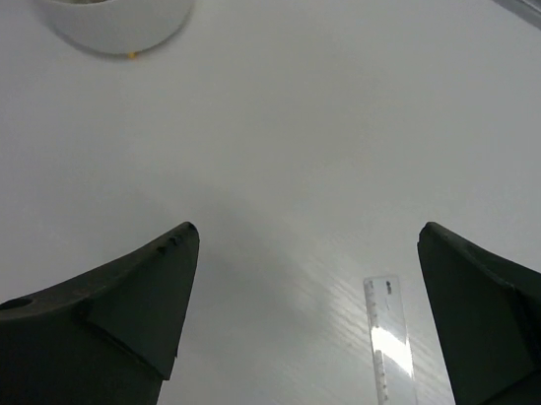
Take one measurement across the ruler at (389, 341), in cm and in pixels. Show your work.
True size ≈ 3.3 cm
Opposite edges: (372, 343), (408, 339)
Size in the image = √((408 − 372)² + (343 − 339)²) = 36 px
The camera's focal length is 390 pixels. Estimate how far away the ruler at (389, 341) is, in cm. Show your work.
Depth = focal length × true size / size in the image = 390 × 3.3 / 36 = 35.8 cm
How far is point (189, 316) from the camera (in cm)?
34.2
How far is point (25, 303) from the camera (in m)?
0.075
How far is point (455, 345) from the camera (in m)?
0.112
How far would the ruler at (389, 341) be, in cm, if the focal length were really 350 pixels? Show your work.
Depth = focal length × true size / size in the image = 350 × 3.3 / 36 = 32.1 cm
